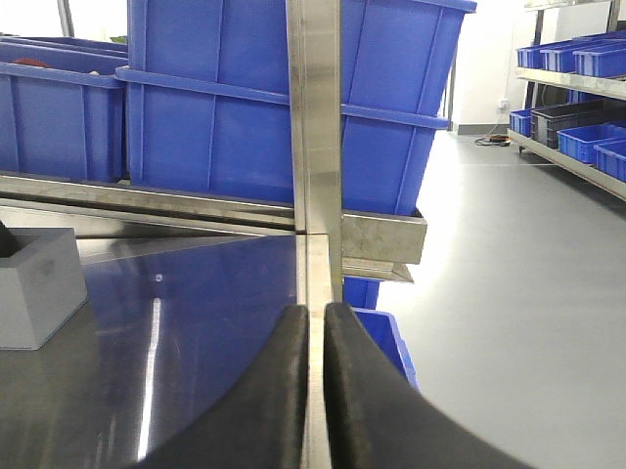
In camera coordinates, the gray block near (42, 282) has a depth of 434 mm.
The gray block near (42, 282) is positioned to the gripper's left.
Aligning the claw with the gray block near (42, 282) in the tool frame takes 236 mm to the left and 140 mm down.
